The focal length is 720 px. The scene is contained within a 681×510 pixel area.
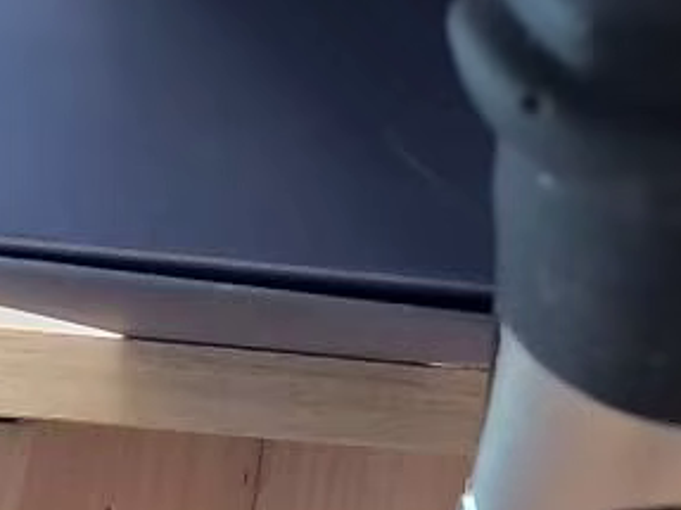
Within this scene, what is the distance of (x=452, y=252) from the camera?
69 millimetres

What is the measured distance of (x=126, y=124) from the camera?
77 mm

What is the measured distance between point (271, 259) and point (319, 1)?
2.7 cm

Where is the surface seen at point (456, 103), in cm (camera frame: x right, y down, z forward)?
(1.2, -1.5, 7.1)

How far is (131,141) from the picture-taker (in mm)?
76

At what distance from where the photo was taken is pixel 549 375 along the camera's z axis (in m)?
0.064

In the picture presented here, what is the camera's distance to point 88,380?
0.149 metres

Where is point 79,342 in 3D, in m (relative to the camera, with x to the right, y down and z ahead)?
(-0.048, 0.017, 0.149)

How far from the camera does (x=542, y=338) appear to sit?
2.43 inches

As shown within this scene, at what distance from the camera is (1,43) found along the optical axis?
80 millimetres

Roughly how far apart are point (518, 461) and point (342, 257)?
29mm

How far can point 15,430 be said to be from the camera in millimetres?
154

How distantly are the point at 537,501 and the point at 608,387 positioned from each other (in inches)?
0.85

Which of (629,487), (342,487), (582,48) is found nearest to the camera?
(582,48)

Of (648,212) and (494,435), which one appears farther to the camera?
(494,435)

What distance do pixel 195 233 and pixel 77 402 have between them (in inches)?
3.49

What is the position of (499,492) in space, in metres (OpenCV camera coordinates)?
(0.018, 0.027, 0.080)

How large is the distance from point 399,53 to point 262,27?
0.014m

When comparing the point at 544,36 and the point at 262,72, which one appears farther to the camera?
the point at 262,72

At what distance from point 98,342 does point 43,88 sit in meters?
0.079

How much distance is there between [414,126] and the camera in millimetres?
71

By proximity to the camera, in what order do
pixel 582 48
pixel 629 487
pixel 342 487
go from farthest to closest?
pixel 342 487, pixel 629 487, pixel 582 48

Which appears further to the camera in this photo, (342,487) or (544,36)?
(342,487)
